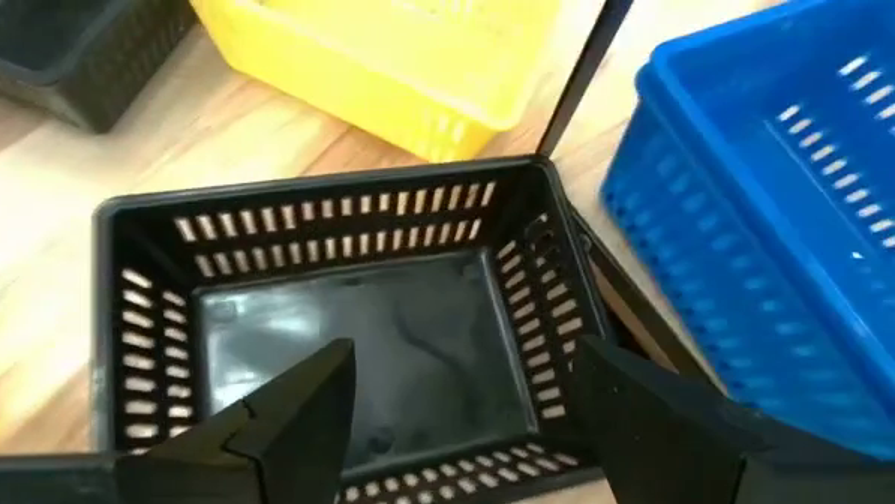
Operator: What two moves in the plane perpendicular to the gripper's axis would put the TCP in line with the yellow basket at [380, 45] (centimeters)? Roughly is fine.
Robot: The gripper should go 3 centimeters left and 8 centimeters up.
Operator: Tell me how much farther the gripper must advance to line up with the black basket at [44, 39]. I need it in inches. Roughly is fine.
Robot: Around 6 inches forward.
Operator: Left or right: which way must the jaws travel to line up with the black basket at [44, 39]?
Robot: For the black basket at [44, 39], it's left.
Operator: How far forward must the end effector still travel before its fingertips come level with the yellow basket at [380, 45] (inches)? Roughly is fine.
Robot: Something like 7 inches.
